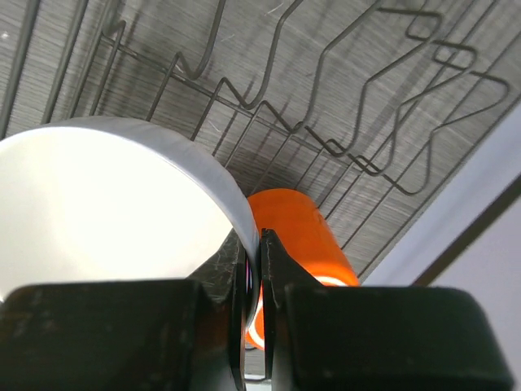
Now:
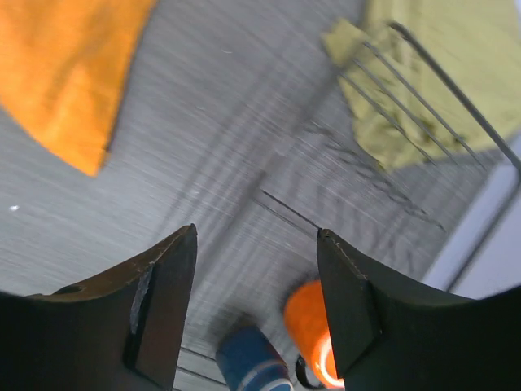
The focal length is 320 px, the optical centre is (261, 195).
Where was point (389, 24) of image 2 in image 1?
out of view
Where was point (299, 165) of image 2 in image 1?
out of view
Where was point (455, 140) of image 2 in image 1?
out of view
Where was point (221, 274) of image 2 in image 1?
hidden
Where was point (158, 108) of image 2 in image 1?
out of view
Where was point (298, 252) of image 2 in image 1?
[239, 143]
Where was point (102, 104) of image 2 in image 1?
out of view
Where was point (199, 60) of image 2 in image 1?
out of view
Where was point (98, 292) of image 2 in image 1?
on the gripper
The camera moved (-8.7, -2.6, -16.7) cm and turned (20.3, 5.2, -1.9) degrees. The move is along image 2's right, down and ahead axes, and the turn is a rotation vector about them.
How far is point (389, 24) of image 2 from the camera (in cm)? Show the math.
Match in image 1: out of view, so can't triangulate
Depth: about 34.8 cm
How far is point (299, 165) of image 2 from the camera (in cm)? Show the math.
Match in image 1: out of view, so can't triangulate
Depth: about 38.3 cm
